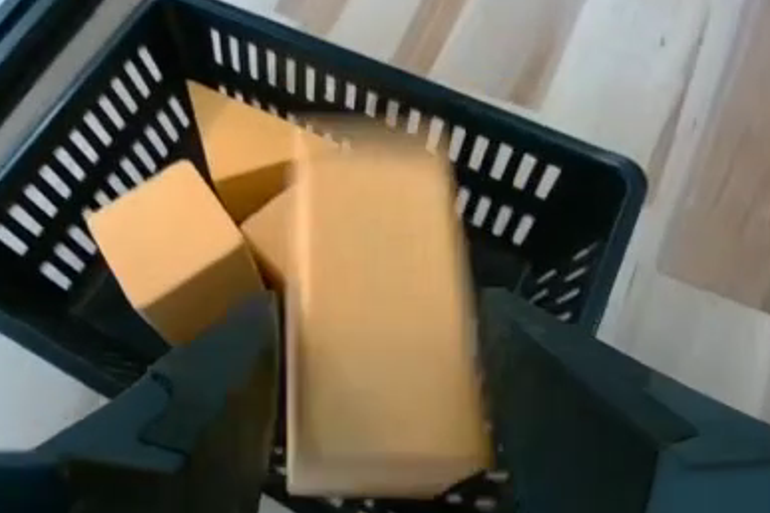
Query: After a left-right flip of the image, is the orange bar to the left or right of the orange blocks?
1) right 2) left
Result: 2)
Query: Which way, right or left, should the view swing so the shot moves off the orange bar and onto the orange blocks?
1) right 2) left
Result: 2)
